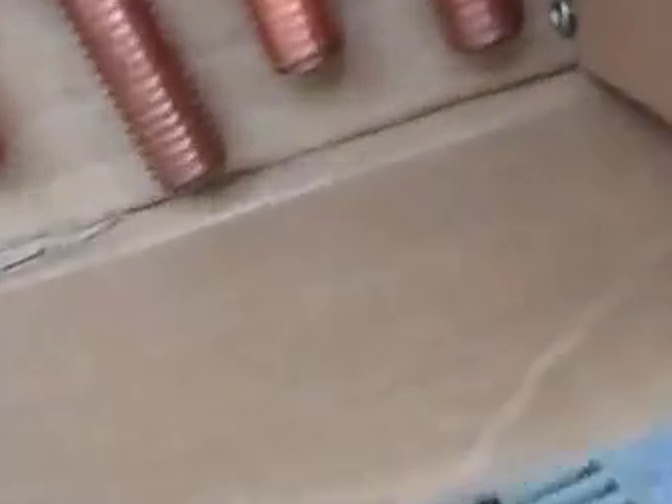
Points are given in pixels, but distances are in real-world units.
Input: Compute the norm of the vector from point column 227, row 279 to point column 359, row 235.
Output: 14 millimetres
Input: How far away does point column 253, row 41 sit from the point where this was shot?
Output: 105 millimetres
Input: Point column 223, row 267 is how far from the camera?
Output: 97 millimetres
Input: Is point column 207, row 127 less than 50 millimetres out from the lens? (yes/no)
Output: no
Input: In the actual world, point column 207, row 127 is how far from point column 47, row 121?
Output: 22 millimetres
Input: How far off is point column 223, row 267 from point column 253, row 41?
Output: 28 millimetres
